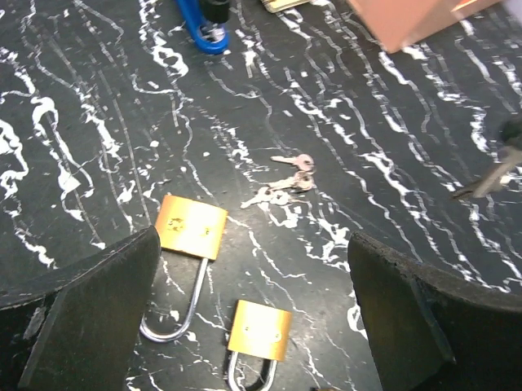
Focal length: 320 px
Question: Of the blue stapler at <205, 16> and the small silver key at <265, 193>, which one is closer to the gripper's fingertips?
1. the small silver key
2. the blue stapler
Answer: 1

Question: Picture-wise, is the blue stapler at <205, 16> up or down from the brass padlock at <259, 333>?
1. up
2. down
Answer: 1

